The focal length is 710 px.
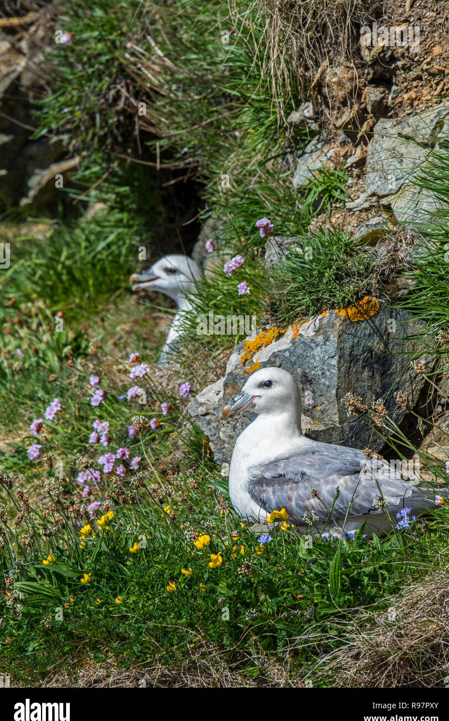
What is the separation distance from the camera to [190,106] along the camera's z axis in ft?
19.7

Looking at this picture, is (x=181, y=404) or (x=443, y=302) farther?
(x=181, y=404)

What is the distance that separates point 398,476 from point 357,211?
1.97 meters

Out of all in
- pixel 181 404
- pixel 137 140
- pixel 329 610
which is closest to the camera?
pixel 329 610

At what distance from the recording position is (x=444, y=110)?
4217 mm

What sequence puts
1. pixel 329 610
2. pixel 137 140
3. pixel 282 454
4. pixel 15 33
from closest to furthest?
pixel 329 610 < pixel 282 454 < pixel 137 140 < pixel 15 33

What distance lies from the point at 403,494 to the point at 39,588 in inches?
66.0

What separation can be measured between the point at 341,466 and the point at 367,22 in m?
2.95

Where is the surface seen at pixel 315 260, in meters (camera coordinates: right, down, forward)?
(0.53, -0.59, 4.16)

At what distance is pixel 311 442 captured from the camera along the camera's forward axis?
363 centimetres

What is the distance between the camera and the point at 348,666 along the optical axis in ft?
9.09

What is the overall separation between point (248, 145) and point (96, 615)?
3.82 metres

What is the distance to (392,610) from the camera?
9.30 feet

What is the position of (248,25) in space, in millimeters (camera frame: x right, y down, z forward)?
(167, -2319, 4882)

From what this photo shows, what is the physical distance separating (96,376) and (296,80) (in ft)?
8.18

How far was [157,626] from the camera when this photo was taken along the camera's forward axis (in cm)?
296

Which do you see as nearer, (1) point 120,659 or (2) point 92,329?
(1) point 120,659

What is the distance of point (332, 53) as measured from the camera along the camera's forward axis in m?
4.67

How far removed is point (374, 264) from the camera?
160 inches

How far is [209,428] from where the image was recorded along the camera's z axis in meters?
4.24

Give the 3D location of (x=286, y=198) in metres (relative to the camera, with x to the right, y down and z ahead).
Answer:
(0.44, -1.14, 4.97)

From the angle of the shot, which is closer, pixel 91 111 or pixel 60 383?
pixel 60 383

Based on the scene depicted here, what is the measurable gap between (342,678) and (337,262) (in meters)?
2.23
